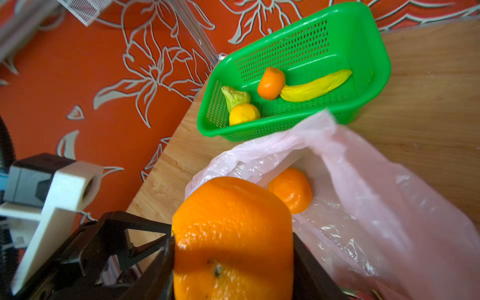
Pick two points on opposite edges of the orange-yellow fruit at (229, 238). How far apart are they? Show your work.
True size ≈ 5.7 cm
Opposite edges: (175, 238), (292, 238)
Apparent size = 292 - 175 = 117 px
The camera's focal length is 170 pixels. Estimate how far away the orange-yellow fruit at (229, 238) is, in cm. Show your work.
Depth = focal length * true size / apparent size = 170 * 5.7 / 117 = 8.3 cm
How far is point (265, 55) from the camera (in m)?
0.464
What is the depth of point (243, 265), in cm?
7.3
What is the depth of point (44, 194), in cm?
12.1
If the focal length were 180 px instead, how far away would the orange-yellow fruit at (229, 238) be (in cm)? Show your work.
Depth = focal length * true size / apparent size = 180 * 5.7 / 117 = 8.8 cm
